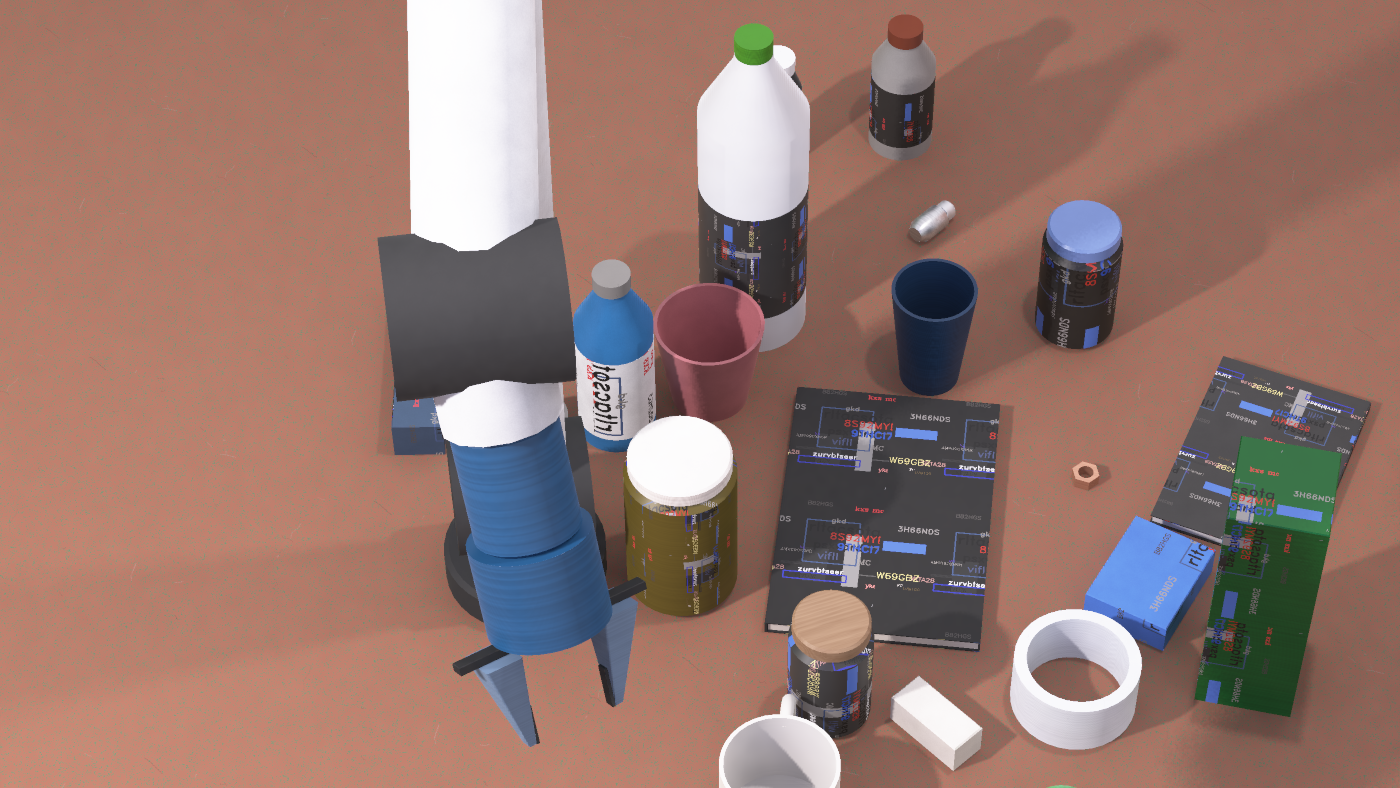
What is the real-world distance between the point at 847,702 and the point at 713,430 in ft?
0.741

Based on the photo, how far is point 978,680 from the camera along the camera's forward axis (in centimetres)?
245.1

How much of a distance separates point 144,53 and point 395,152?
266 mm

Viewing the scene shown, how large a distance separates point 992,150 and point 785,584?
51.9 centimetres

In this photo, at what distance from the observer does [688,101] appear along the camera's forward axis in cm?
286.6

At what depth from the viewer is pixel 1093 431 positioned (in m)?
2.611

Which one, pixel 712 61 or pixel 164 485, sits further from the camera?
pixel 712 61

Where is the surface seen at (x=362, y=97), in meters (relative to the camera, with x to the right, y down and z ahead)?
(-0.299, -0.263, 2.873)

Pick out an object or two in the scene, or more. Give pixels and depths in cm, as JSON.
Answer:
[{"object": "cup", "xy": [709, 348], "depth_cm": 264.7}]

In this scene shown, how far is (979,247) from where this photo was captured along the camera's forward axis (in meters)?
2.746

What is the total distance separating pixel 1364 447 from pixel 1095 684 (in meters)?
0.329

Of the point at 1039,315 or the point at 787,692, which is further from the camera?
the point at 1039,315

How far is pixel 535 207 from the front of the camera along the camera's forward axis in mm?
1859

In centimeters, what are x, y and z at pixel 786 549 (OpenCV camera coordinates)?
(6.7, 12.1, 252.0)

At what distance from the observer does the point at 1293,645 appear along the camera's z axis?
2361 millimetres

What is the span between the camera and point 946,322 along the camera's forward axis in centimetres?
255.7

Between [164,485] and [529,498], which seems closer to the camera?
[529,498]

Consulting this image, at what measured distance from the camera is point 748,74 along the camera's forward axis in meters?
2.473
